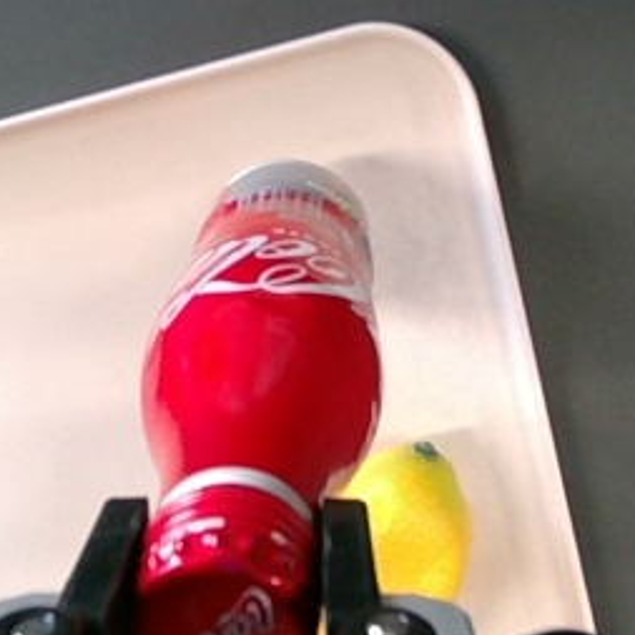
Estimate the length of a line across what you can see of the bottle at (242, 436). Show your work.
Real size ≈ 4.0 cm
Endpoints: (144, 433), (370, 442)
Size in the image = √((370 − 144)² + (442 − 433)²) = 226 px
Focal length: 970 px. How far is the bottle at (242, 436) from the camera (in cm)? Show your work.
Distance from the camera = focal length × real size / size in the image = 970 × 4.0 / 226 = 17.2 cm
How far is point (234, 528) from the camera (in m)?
0.13
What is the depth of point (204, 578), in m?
0.13
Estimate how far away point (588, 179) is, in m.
0.31
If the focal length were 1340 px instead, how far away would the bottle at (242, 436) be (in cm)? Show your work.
Distance from the camera = focal length × real size / size in the image = 1340 × 4.0 / 226 = 23.7 cm
